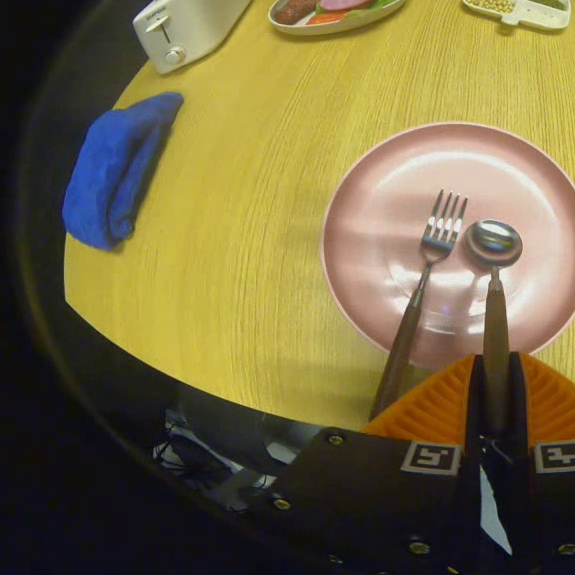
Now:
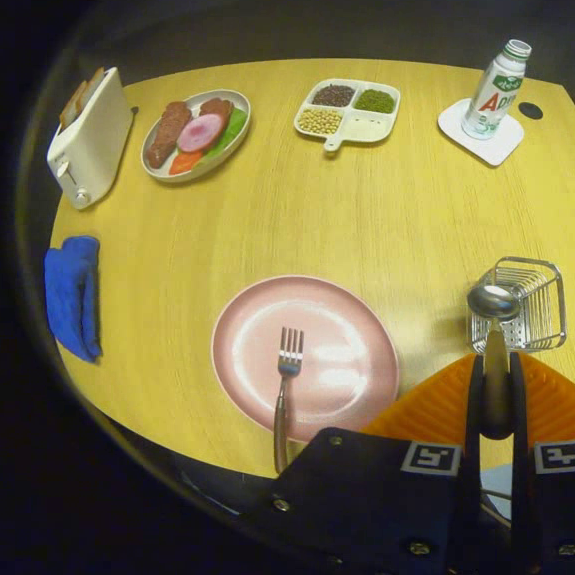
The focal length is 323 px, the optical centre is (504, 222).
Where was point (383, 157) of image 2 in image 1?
[561, 45]
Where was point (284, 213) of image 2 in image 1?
[453, 70]
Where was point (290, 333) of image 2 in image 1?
[450, 195]
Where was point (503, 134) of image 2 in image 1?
out of view
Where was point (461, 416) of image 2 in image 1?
on the gripper
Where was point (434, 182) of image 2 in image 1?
out of view
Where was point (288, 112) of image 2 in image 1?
out of view
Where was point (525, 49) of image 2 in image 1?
out of view
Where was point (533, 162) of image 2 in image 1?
out of view
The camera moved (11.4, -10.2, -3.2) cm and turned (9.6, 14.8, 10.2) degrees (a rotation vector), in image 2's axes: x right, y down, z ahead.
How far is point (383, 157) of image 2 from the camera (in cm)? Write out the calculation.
Match in image 1: (561, 45)
Lens distortion: too large to triangulate
Depth by eye ≈ 45.0 cm
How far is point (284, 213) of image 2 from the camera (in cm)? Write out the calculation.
Match in image 1: (453, 70)
Lens distortion: too large to triangulate
Depth by eye ≈ 33.6 cm
